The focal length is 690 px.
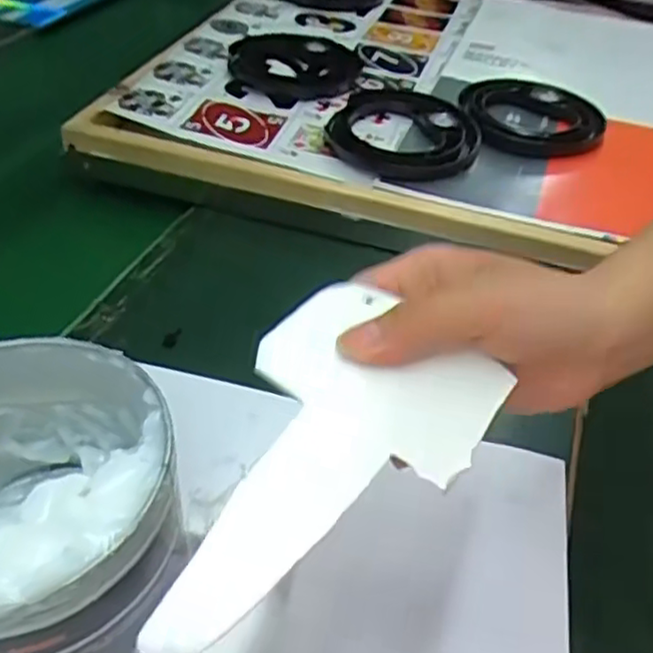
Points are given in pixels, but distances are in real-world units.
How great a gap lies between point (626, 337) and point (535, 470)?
0.503ft

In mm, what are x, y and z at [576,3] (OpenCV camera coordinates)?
(269, -348, 740)

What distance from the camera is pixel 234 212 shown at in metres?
0.566

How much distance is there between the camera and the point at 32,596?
0.224 m

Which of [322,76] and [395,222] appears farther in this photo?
[322,76]

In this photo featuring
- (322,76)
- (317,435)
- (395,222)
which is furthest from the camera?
(322,76)

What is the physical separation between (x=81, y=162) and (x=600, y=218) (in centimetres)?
48.7

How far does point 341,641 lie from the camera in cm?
30.8

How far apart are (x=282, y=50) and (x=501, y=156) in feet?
0.773

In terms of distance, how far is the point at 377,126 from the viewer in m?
0.604

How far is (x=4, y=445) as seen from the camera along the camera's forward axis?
0.347 m

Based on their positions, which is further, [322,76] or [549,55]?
[549,55]

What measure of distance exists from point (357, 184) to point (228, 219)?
0.106m

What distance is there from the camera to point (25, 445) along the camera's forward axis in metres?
0.353

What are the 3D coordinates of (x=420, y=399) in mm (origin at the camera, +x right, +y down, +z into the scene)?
(33, 26, 244)

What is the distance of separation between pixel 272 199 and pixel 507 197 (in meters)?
0.218

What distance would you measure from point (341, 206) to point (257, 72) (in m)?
0.193

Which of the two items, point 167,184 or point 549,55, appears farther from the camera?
point 549,55

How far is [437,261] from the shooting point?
272 millimetres

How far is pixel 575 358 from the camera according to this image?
26.9cm

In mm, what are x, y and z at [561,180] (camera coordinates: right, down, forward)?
(210, -131, 613)

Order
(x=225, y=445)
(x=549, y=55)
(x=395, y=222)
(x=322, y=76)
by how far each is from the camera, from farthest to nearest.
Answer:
(x=549, y=55) → (x=322, y=76) → (x=395, y=222) → (x=225, y=445)

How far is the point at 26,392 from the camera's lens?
12.90 inches
